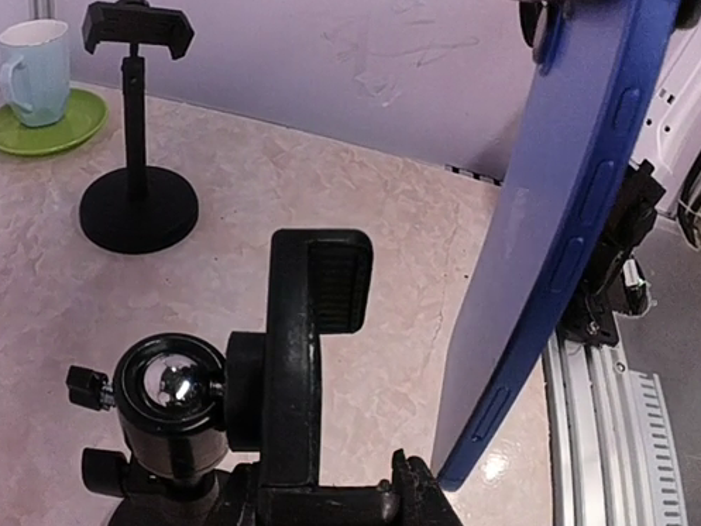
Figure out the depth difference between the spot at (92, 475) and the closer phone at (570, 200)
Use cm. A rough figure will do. 6
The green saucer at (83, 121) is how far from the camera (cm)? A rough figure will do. 50
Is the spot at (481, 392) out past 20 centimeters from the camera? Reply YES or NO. NO
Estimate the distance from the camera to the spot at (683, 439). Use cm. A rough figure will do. 37
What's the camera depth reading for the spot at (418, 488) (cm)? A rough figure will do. 8
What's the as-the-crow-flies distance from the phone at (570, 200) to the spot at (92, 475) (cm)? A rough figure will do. 15
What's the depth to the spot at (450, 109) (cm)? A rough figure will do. 63
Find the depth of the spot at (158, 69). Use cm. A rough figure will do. 64
